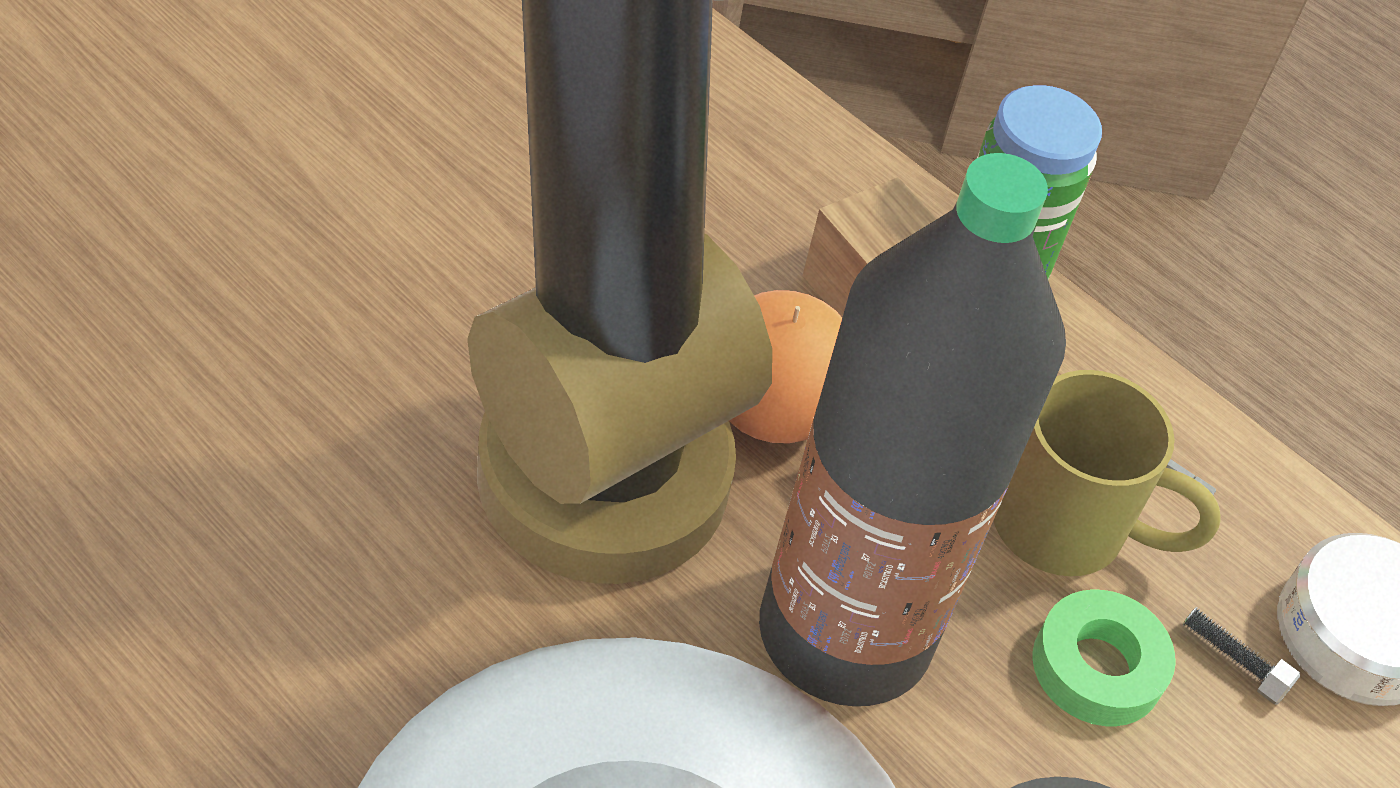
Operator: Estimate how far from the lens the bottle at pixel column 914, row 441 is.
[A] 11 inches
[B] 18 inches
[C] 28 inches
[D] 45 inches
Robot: C
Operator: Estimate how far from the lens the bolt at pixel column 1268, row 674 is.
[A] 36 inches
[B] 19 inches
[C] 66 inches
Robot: A
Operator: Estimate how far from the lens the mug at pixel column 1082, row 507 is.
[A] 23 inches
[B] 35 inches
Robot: B
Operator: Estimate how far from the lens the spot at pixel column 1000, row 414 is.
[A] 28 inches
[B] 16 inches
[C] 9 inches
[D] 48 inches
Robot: A
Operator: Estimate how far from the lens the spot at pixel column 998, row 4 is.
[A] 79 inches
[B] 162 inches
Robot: A
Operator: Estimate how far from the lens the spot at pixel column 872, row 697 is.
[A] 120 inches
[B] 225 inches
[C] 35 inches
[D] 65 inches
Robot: C
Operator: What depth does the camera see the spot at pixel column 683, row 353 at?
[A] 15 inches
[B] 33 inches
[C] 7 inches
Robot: B
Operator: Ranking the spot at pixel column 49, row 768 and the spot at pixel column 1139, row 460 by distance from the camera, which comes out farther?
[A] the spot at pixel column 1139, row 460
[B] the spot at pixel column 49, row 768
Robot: A
